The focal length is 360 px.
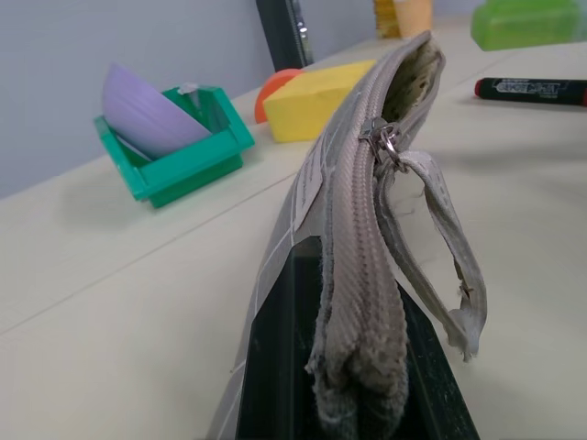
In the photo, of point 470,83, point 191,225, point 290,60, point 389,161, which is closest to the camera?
point 389,161

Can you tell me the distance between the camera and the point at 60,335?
223 mm

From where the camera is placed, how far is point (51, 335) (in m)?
0.224

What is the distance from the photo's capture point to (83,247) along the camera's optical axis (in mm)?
322

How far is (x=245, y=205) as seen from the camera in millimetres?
301

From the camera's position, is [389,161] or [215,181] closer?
[389,161]

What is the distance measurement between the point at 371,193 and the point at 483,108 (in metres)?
0.316

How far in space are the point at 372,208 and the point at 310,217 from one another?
0.029m

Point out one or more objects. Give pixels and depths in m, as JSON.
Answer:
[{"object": "red marker", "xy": [537, 89], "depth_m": 0.302}]

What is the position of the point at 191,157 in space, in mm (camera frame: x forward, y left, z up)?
(329, 93, 58)

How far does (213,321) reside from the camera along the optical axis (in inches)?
7.62

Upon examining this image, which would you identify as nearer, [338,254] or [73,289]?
[338,254]

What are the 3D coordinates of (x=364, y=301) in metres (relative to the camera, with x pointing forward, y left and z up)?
(0.061, -0.012, -0.014)

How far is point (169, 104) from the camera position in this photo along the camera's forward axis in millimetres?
316

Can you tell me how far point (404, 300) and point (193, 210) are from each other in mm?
279

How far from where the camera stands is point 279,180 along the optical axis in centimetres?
32.3

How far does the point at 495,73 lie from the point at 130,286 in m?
0.416

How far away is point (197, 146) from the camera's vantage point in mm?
332
